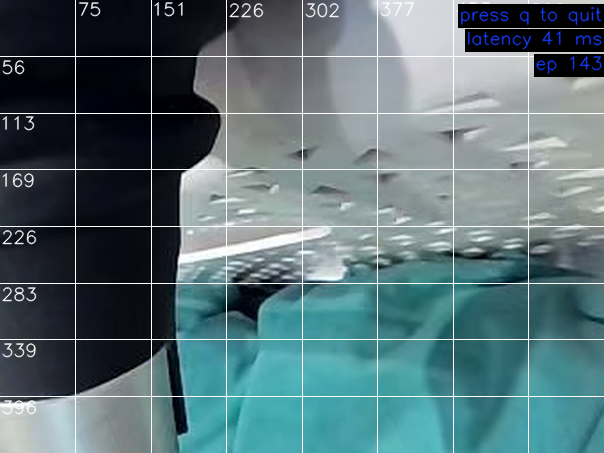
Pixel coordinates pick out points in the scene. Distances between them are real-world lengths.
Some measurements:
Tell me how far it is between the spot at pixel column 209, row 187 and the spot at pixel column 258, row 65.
0.023m

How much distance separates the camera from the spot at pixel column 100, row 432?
0.059m

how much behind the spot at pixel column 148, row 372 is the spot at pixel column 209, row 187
0.036m

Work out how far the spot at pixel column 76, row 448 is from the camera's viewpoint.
0.059m

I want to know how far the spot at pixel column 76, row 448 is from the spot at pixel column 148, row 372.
0.014m

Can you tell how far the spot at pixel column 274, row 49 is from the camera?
0.083m

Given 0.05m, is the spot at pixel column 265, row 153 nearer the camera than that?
no

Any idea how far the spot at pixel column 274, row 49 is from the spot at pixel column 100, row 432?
0.060m

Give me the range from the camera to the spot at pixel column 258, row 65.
0.082m

